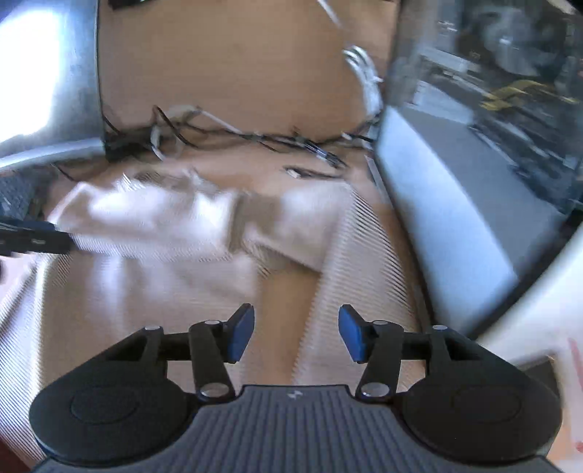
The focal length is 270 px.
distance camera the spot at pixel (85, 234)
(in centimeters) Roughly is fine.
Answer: The depth is 26 cm.
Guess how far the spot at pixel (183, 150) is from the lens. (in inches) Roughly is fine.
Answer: It's 17 in away.
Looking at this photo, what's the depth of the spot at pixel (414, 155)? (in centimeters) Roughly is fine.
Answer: About 28 cm from the camera.
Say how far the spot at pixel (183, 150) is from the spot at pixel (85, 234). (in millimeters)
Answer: Roughly 242 mm in a straight line.
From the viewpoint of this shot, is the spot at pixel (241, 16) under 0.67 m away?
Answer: yep
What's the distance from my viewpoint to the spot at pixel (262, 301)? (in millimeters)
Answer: 251 mm from the camera.
